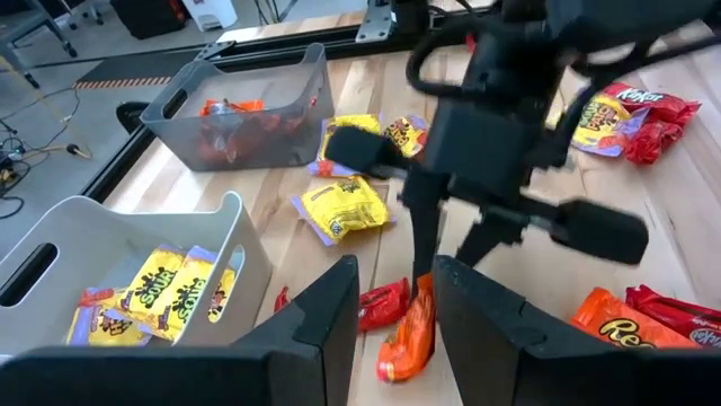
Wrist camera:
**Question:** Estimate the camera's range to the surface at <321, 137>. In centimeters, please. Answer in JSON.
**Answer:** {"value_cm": 42.1}

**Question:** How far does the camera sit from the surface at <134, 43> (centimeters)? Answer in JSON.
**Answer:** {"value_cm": 349.2}

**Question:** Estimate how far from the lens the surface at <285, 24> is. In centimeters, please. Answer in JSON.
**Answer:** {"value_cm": 69.6}

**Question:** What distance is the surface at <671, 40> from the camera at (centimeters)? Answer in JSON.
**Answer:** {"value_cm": 43.1}

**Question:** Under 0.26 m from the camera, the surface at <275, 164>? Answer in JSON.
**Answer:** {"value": false}

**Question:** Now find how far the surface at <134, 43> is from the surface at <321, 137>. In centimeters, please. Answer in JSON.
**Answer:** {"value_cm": 404.4}

